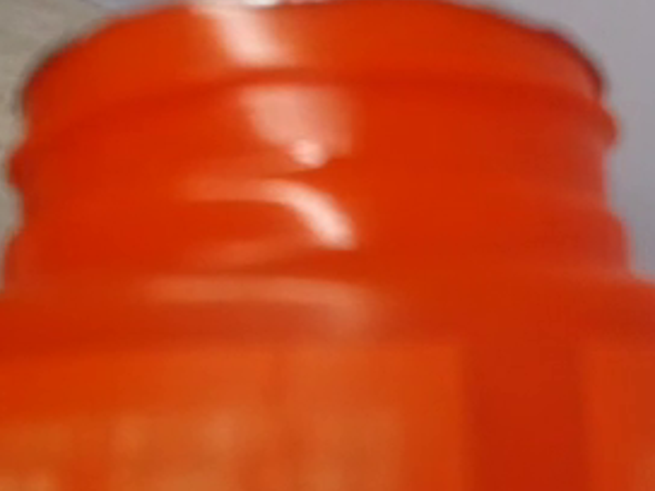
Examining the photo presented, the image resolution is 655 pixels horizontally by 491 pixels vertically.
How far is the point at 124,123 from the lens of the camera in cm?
6.9

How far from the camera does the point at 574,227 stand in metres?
0.068

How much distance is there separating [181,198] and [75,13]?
69.5cm

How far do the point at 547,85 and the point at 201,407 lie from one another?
0.094 ft

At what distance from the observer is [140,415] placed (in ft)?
0.193

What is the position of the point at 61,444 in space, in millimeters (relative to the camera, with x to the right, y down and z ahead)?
(-13, 10, 61)

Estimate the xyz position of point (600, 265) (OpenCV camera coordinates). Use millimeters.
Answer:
(15, 1, 68)

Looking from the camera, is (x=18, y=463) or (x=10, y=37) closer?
(x=18, y=463)

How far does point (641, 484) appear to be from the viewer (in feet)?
0.201

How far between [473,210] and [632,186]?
0.576 m

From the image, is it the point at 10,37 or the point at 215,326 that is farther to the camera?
the point at 10,37

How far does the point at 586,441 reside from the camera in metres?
0.060

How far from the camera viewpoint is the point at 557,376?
0.195 ft

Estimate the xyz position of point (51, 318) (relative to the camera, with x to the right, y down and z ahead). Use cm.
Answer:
(-1.4, 0.4, 6.4)

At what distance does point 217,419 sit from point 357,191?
1.4cm

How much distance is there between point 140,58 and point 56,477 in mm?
24

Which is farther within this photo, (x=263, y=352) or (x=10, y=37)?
(x=10, y=37)

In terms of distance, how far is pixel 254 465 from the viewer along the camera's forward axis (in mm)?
56

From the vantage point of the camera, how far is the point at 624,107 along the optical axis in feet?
2.005

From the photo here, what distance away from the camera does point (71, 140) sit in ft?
0.235
